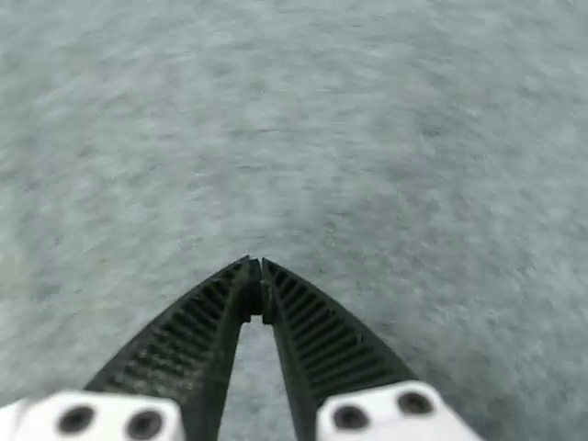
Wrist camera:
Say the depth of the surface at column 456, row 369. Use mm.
172 mm

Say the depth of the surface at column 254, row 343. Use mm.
170 mm

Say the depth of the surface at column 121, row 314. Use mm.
172 mm

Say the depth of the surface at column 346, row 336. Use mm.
96 mm

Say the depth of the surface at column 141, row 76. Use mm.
206 mm

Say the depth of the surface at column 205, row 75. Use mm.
208 mm

